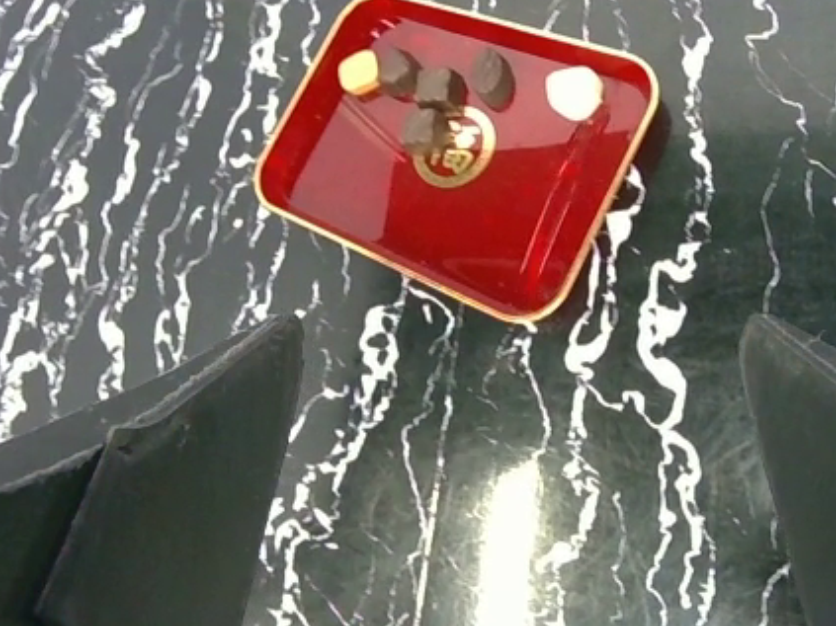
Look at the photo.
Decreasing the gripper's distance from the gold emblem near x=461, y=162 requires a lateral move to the left.
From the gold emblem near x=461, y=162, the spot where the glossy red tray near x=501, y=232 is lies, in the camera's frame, 2.5 cm right, 4.3 cm down and 2.5 cm back.
